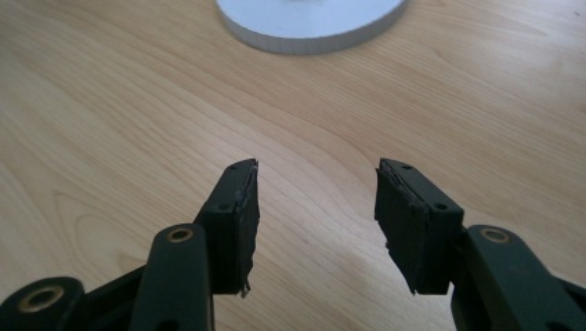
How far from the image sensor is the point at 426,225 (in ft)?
0.24

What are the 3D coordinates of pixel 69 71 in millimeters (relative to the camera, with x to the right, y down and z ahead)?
(-188, -80, 252)

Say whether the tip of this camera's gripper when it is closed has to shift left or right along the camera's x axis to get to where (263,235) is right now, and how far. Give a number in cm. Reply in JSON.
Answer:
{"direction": "left", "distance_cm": 2.5}

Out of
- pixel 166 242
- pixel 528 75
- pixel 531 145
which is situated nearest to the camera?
pixel 166 242

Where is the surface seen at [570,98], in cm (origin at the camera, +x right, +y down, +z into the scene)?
(17.1, -4.1, 18.4)

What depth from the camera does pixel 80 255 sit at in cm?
17.5

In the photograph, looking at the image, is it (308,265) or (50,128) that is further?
(50,128)

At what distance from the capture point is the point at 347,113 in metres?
0.20

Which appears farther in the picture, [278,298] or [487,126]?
[487,126]

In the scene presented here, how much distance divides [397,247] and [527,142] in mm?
142

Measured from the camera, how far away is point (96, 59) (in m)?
0.26

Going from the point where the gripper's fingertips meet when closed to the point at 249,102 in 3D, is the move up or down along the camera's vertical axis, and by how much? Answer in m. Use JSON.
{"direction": "up", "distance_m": 0.051}

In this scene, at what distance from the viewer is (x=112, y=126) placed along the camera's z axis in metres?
0.22

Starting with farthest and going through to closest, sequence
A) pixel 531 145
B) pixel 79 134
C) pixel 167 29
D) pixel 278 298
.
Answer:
pixel 167 29, pixel 79 134, pixel 531 145, pixel 278 298

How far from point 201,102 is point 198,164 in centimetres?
5.1

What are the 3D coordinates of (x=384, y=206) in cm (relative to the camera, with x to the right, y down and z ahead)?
(3.0, 1.3, 9.7)

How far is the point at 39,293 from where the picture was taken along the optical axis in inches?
2.11

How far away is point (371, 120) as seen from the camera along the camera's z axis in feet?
0.64

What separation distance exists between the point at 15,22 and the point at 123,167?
0.23 metres

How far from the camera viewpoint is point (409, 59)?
21.3 centimetres

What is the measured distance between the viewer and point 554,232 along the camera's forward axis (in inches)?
5.94

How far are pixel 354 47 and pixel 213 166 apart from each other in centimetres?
13.5

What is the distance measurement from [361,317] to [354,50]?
178 millimetres

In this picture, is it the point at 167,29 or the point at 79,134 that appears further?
the point at 167,29

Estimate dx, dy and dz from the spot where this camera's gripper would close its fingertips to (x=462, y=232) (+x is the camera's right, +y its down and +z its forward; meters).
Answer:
(0.032, 0.009, -0.041)

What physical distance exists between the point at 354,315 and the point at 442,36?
20.0 centimetres

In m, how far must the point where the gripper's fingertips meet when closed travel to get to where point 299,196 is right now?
0.07
